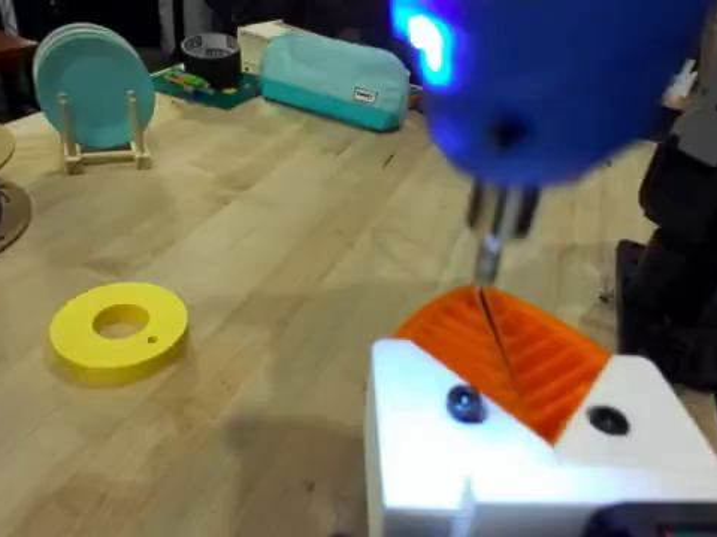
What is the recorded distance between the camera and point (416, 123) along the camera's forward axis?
2.691 ft

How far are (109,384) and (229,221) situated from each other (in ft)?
0.723

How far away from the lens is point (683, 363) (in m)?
0.421

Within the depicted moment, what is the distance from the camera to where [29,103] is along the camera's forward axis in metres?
2.117

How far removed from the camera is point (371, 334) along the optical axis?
1.378 ft

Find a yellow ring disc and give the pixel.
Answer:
(120, 324)

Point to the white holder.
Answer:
(426, 449)

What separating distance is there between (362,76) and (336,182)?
21.5cm

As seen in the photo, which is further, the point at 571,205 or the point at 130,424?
the point at 571,205

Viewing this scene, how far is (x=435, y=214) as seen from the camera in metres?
0.596

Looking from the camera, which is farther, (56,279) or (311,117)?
(311,117)

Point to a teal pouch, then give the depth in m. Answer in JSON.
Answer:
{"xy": [323, 81], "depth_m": 0.774}

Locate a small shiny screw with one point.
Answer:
(466, 403)

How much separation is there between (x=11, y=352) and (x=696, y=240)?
49.6 centimetres

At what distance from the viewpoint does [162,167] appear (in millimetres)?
601

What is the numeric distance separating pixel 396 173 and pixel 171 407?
42.0 centimetres

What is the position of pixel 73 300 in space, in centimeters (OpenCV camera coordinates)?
(-20.3, 2.3, 38.4)

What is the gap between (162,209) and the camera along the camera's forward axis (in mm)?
530

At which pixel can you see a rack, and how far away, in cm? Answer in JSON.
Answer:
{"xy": [73, 154], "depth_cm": 56.9}

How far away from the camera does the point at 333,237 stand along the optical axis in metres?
0.529

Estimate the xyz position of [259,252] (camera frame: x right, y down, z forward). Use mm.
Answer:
(-90, -14, 492)

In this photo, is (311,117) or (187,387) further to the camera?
(311,117)
